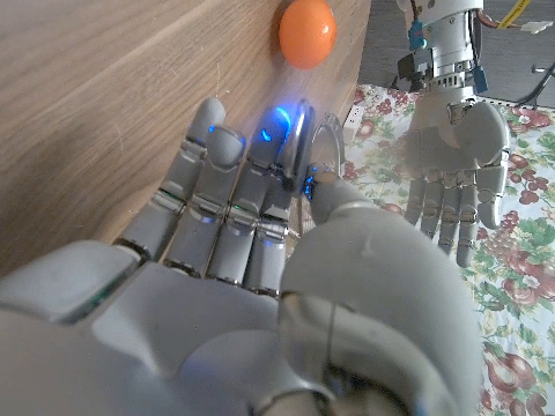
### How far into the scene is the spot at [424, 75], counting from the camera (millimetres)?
about 322 mm

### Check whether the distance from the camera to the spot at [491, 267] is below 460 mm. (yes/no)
no

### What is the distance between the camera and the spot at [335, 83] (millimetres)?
about 712 mm

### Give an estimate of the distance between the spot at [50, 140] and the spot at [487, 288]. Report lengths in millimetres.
about 855 mm

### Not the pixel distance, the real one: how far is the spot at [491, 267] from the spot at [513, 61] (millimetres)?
about 1695 mm

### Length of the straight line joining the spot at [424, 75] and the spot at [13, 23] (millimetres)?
about 366 mm

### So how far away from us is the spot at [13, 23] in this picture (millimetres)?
about 113 mm

